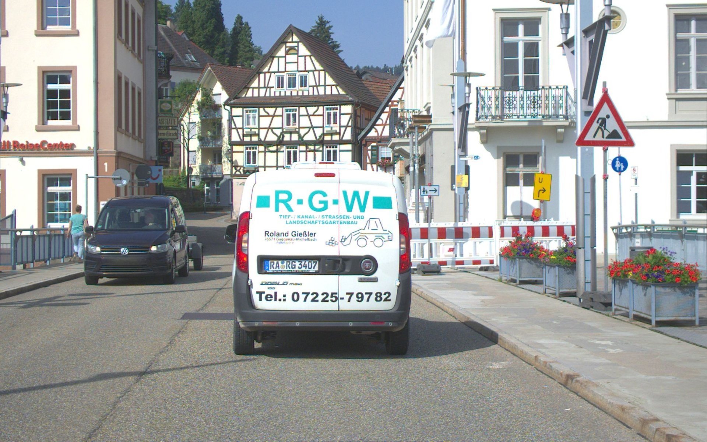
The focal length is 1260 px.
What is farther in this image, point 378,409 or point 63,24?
point 63,24

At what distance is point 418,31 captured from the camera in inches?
1862

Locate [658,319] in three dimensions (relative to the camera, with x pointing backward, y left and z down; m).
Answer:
(-15.04, -3.66, 1.22)

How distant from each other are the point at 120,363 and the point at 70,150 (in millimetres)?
32373

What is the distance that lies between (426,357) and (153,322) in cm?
481

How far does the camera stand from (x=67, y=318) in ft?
55.1

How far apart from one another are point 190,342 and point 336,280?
2.40m

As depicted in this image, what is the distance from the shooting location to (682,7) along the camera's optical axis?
32985 millimetres

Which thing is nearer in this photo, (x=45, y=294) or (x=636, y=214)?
(x=45, y=294)

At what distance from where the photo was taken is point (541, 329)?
1417 cm

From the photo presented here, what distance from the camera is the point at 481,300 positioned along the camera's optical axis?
18669mm

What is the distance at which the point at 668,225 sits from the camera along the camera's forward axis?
92.5ft

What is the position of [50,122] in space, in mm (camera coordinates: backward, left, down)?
(-43094, 10268, -3192)

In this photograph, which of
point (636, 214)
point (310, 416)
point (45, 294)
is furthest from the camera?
point (636, 214)

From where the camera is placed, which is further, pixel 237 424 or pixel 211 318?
pixel 211 318

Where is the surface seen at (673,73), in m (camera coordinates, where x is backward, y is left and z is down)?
(-33.04, -8.45, -3.71)

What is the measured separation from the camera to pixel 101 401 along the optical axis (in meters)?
9.42

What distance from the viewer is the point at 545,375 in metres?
11.1

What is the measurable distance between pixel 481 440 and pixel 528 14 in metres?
26.8

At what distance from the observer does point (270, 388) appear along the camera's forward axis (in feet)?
33.5

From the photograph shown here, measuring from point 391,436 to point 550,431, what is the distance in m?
1.08

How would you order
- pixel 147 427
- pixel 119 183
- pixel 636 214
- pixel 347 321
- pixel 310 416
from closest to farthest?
pixel 147 427
pixel 310 416
pixel 347 321
pixel 636 214
pixel 119 183

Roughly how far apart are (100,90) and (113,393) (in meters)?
34.5
